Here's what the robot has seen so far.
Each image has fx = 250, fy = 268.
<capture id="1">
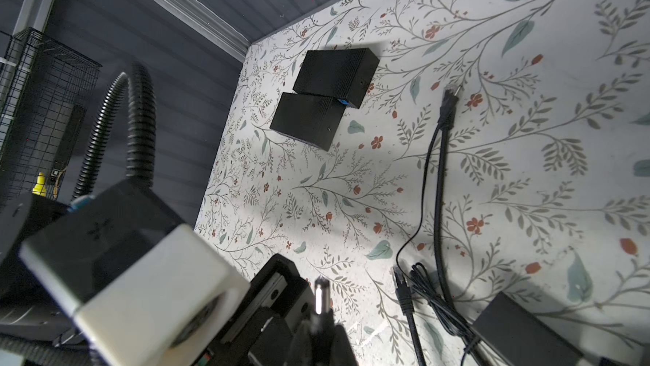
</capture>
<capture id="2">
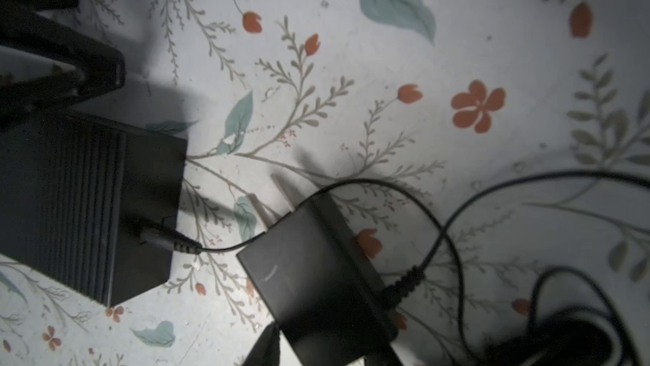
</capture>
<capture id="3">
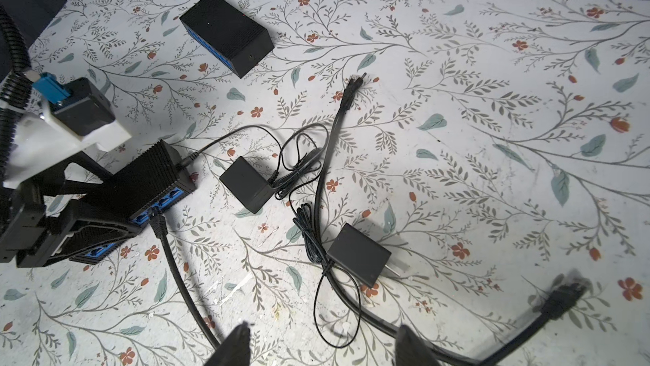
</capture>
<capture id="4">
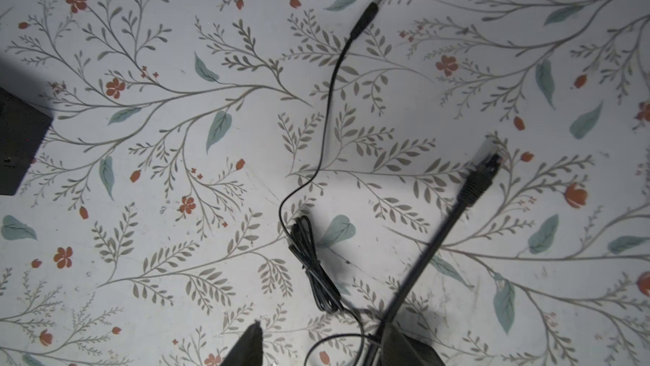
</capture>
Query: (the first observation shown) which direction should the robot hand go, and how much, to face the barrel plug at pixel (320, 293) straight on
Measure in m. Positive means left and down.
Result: [0.000, -0.022]
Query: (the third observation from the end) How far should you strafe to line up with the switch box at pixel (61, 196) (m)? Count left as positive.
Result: 0.103
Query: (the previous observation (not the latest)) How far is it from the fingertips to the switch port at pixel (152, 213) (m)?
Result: 0.266
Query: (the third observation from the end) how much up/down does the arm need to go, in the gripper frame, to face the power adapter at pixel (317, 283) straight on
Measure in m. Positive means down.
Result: -0.030
